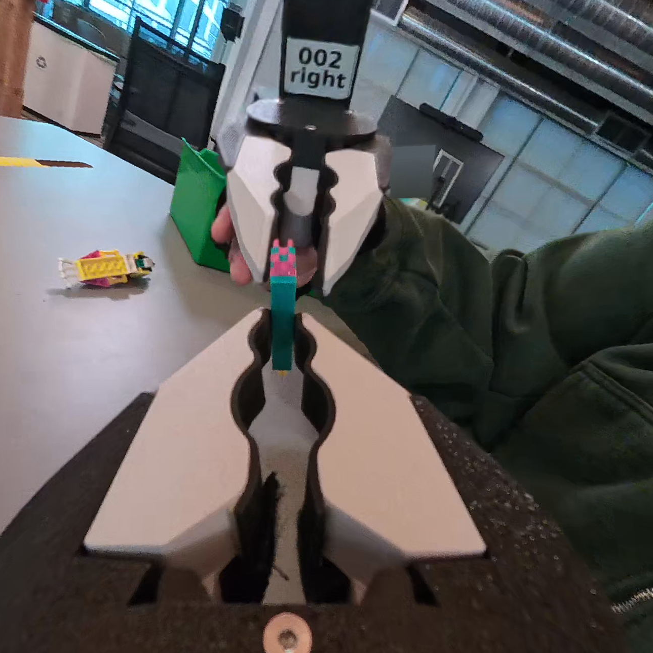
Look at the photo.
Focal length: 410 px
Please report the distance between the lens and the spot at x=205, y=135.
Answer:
211.6 cm
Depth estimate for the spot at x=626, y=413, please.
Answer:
28.7 cm
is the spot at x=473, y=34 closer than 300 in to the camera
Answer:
yes
